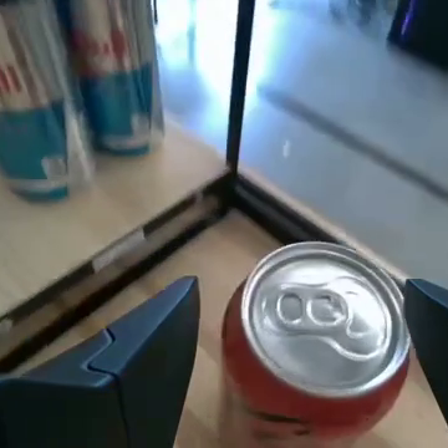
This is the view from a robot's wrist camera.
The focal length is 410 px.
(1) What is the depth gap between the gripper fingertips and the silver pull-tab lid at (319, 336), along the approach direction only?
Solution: 0.9 cm
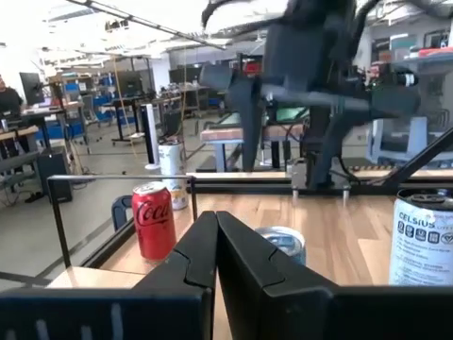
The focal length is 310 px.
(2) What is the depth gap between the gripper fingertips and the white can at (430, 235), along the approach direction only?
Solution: 12.6 cm
